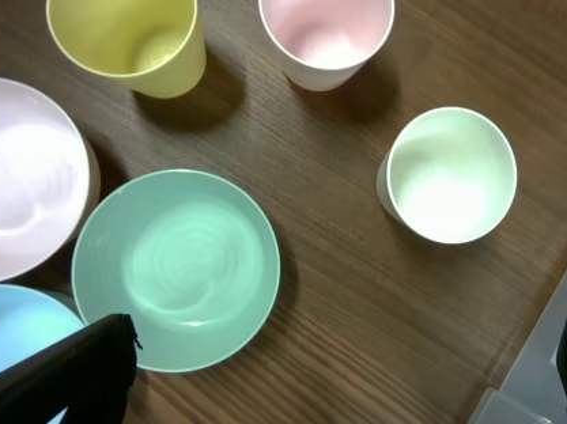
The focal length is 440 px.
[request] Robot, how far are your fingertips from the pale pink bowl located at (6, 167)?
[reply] Around 30.9 cm to the pale pink bowl located at (6, 167).
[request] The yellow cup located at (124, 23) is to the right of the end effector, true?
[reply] no
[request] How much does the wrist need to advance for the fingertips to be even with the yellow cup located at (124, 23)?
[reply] Looks like 23.6 cm.
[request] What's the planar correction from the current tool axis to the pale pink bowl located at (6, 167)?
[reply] Aligning the claw with the pale pink bowl located at (6, 167) in the end effector's frame takes 23.2 cm to the left and 5.0 cm down.
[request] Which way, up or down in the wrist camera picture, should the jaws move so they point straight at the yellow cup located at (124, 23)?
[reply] Up, in the image.
